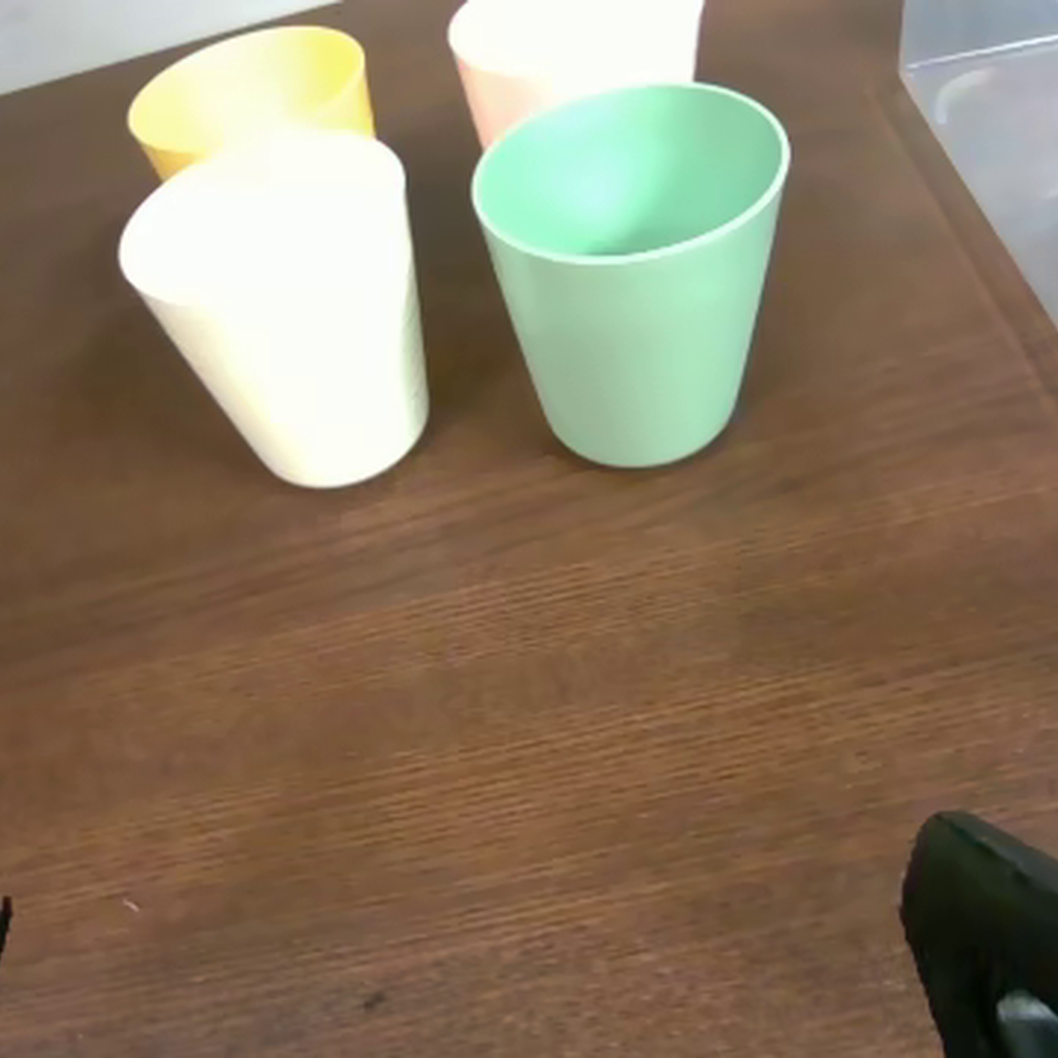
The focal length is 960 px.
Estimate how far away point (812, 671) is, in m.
0.232
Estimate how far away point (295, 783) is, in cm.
24.0
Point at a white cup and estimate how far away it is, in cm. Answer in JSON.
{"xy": [265, 248], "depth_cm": 28.1}
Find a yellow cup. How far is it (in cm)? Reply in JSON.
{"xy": [271, 77], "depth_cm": 32.7}
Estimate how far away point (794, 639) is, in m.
0.239
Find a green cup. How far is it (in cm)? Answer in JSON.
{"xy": [624, 189], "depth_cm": 27.2}
